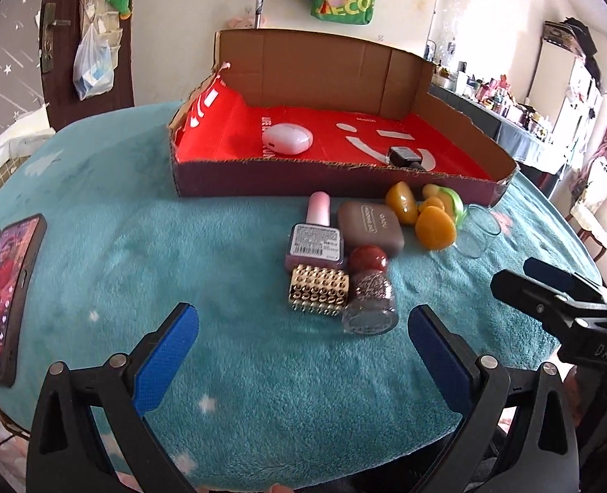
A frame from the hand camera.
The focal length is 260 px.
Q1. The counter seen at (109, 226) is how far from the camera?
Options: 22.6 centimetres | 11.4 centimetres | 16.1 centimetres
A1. 16.1 centimetres

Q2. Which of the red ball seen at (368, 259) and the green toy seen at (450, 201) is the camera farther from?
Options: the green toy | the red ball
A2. the green toy

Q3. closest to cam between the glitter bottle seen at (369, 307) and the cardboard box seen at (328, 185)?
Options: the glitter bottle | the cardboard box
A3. the glitter bottle

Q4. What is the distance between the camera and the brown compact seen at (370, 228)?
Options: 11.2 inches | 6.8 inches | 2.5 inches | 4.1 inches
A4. 6.8 inches

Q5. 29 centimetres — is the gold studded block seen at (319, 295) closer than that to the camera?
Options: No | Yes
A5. Yes

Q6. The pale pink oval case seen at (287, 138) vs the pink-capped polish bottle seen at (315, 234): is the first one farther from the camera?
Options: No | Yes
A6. Yes

